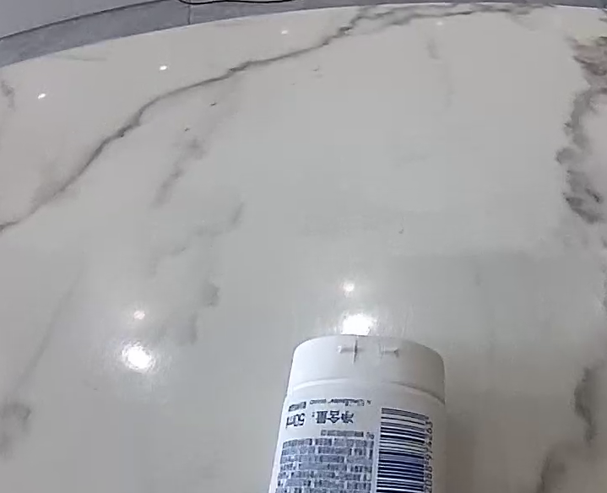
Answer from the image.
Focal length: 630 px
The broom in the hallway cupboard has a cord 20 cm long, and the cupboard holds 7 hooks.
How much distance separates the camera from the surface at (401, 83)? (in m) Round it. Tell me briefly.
0.32 meters from the camera.

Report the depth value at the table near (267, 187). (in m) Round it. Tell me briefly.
Approximately 0.26 meters.

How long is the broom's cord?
The broom's cord is 20 cm long.

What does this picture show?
It shows a white container with a printed label on a shiny, marble-patterned surface.

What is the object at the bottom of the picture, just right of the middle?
A white container with a cap

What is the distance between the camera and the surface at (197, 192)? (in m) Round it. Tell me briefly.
Looks like 0.26 meters.

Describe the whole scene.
A glossy white surface with grey marble-like veins fills most of the view, with bright spots of light reflected in it. A white container with blue printing and a barcode is at the bottom, partly cut off by the edge of the picture. A grey strip runs along the top left, beyond the edge of the surface.

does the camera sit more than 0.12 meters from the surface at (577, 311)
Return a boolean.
true

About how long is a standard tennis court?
A standard tennis court is about 23.8 metres long.

